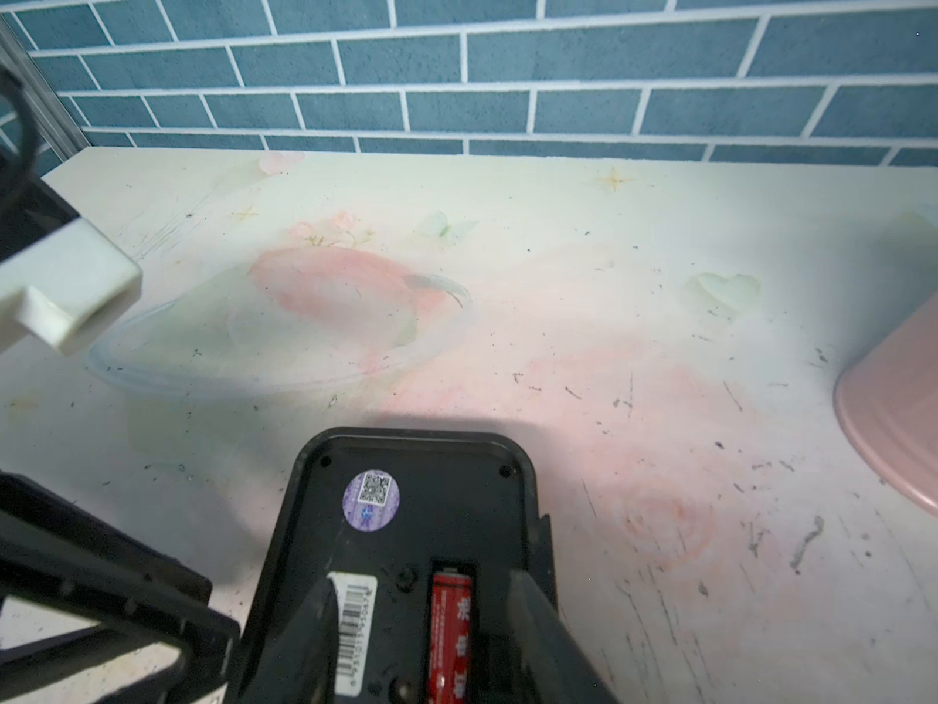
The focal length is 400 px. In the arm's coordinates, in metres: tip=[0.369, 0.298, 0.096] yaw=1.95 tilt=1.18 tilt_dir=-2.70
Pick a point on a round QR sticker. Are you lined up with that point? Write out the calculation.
Round QR sticker: pixel (373, 497)
Where the gripper would land if it went straight down: (433, 627)
Error right in the picture ≈ -0.023 m
Error up in the picture ≈ 0.042 m
Picture right, in the arm's axes = (cos(yaw), sin(yaw)) = (cos(1.95), sin(1.95)) = (-0.370, 0.929)
Picture up, in the arm's axes = (-sin(yaw), cos(yaw)) = (-0.929, -0.370)
Move = error right × picture right + error up × picture up = -0.023 × (-0.370, 0.929) + 0.042 × (-0.929, -0.370) = (-0.031, -0.037) m
New position = tip + move = (0.369, 0.298) + (-0.031, -0.037) = (0.338, 0.261) m
Length of the move = √((-0.031)² + (-0.037)²) = 0.048 m
Lined up (within 0.02 m)? 0.048 ≥ 0.02, so no
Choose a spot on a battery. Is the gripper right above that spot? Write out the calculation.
Battery: pixel (449, 639)
Where the gripper would land if it went straight down: (433, 627)
Error right in the picture ≈ 0.004 m
Error up in the picture ≈ -0.003 m
Picture right, in the arm's axes = (cos(yaw), sin(yaw)) = (cos(1.95), sin(1.95)) = (-0.370, 0.929)
Picture up, in the arm's axes = (-sin(yaw), cos(yaw)) = (-0.929, -0.370)
Move = error right × picture right + error up × picture up = 0.004 × (-0.370, 0.929) + (-0.003) × (-0.929, -0.370) = (0.001, 0.005) m
New position = tip + move = (0.369, 0.298) + (0.001, 0.005) = (0.370, 0.303) m
Length of the move = √(0.001² + 0.005²) = 0.005 m
Lined up (within 0.02 m)? 0.005 < 0.02, so yes
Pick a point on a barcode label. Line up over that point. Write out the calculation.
Barcode label: pixel (353, 628)
Where the gripper would land if it went straight down: (433, 627)
Error right in the picture ≈ -0.027 m
Error up in the picture ≈ -0.001 m
Picture right, in the arm's axes = (cos(yaw), sin(yaw)) = (cos(1.95), sin(1.95)) = (-0.370, 0.929)
Picture up, in the arm's axes = (-sin(yaw), cos(yaw)) = (-0.929, -0.370)
Move = error right × picture right + error up × picture up = -0.027 × (-0.370, 0.929) + (-0.001) × (-0.929, -0.370) = (0.011, -0.025) m
New position = tip + move = (0.369, 0.298) + (0.011, -0.025) = (0.380, 0.273) m
Length of the move = √(0.011² + (-0.025)²) = 0.027 m
Lined up before the move (within 0.02 m)? 0.027 ≥ 0.02, so no
